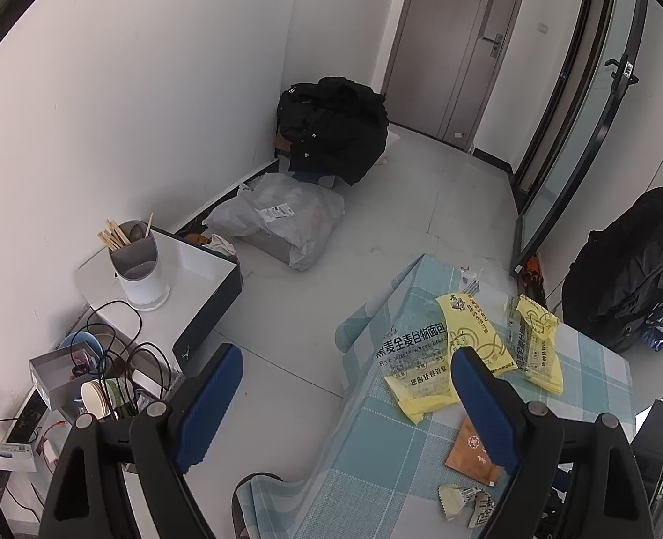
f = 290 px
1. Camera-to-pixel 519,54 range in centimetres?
roughly 135.5 centimeters
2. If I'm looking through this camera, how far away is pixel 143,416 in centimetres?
roughly 6.3 centimeters
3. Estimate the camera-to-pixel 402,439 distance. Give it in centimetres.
roughly 20.6 centimeters
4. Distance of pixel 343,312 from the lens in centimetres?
roughly 80.9 centimeters
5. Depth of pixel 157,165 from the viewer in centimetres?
roughly 63.7 centimeters
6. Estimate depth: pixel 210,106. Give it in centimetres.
roughly 70.5 centimeters
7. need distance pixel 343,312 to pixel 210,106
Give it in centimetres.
roughly 73.4 centimeters
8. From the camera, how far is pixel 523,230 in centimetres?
roughly 117.1 centimeters
